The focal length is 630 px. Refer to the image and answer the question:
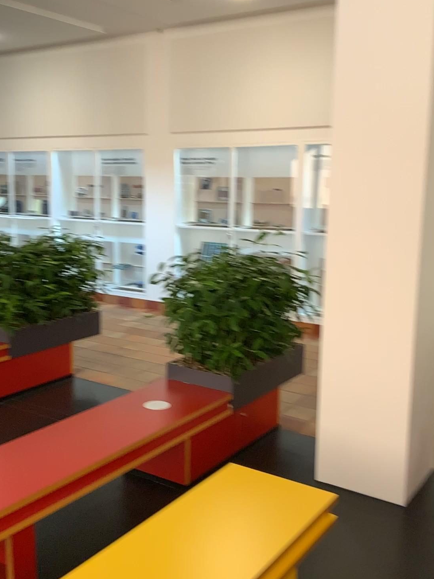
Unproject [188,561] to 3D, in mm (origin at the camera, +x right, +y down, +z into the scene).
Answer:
(-95, 893, 2098)

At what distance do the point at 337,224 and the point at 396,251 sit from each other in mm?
342

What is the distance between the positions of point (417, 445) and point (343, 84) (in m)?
2.01

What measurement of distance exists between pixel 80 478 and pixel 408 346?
1.76 meters

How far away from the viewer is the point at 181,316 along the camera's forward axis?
393cm

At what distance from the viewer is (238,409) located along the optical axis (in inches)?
154

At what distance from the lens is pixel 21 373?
4963 millimetres

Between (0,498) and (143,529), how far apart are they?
0.62 meters

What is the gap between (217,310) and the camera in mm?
3780

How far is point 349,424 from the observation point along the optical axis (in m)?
3.53

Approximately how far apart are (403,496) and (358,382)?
2.12 feet

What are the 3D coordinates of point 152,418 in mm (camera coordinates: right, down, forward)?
(-343, 685, 3380)

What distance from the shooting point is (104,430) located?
10.6 feet

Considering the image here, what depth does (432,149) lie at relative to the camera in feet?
10.5

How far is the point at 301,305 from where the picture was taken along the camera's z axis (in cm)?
439

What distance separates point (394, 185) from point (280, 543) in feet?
6.08

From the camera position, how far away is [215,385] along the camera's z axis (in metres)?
3.92

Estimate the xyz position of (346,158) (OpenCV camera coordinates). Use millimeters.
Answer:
(674, -681, 3310)
